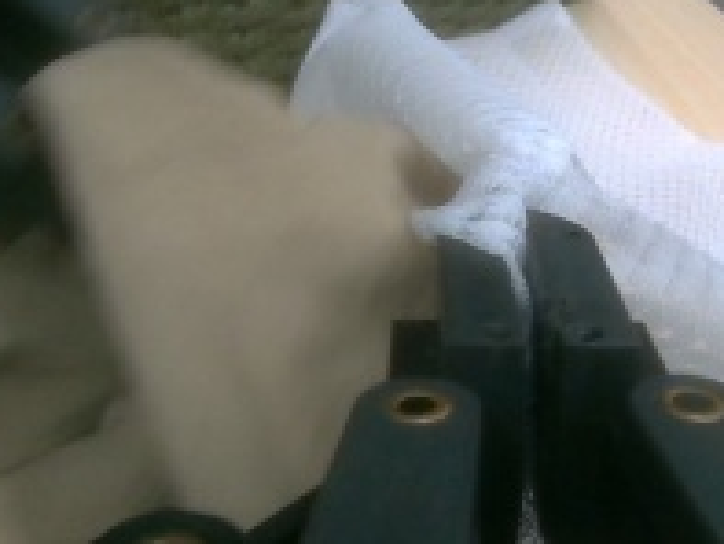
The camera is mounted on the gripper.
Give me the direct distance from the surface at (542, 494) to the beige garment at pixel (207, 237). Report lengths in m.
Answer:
0.058 m
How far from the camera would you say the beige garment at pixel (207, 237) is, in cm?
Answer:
11.2 cm
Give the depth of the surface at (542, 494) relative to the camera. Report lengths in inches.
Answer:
3.1 in
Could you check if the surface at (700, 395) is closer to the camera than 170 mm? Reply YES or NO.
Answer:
YES
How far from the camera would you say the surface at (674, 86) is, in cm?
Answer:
43.2 cm
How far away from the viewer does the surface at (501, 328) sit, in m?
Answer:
0.080 m
